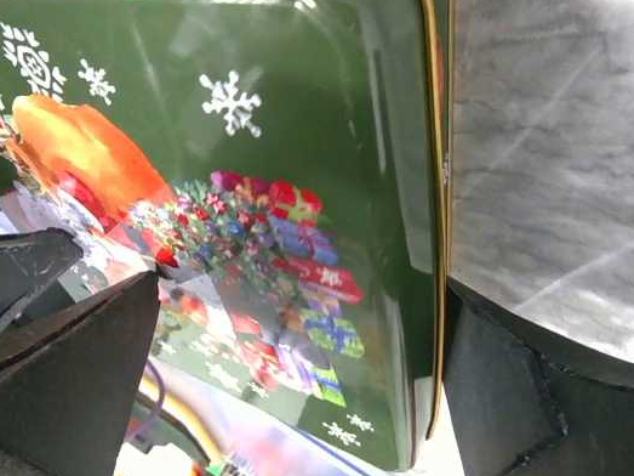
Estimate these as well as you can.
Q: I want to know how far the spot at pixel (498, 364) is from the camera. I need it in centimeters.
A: Approx. 9.4 centimeters
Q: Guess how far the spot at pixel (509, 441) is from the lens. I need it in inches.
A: Approx. 3.5 inches
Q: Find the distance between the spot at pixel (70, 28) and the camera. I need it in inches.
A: Approx. 3.4 inches
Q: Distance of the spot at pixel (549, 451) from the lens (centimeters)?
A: Approx. 7.5 centimeters
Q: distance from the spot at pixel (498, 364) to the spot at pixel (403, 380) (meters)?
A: Approx. 0.032 meters
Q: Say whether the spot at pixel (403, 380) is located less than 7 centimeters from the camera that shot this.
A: Nope
